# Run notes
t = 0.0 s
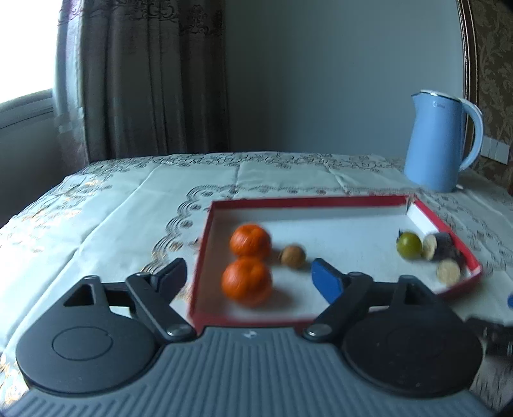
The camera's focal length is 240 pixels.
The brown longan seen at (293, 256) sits 236 mm from the camera.
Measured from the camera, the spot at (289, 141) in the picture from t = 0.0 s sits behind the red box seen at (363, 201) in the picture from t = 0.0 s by 905 mm.
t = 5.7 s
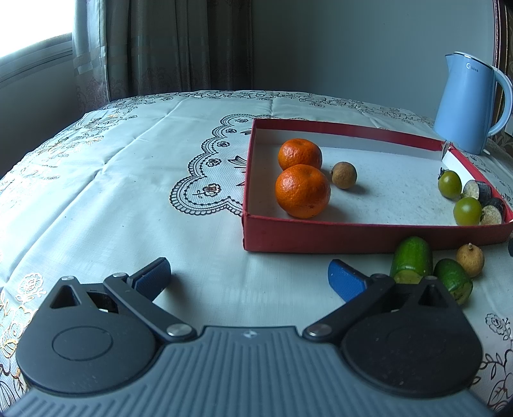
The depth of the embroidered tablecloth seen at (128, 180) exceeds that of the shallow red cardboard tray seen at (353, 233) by 94 mm.
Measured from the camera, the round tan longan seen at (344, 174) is 215 mm away.
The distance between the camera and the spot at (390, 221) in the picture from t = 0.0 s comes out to 321 mm.
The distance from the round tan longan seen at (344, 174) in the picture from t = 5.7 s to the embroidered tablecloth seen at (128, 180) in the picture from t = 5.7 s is 226 mm.
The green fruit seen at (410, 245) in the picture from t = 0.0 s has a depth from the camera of 237 mm.
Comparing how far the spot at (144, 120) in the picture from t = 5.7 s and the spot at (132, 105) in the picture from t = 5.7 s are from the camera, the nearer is the spot at (144, 120) in the picture from t = 5.7 s.
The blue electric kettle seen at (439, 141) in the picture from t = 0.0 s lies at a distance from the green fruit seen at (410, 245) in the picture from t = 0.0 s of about 346 mm.
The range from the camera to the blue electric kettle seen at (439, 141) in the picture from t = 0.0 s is 403 mm.
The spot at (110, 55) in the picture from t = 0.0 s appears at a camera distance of 581 mm.
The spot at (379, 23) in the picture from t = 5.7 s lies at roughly 757 mm from the camera.
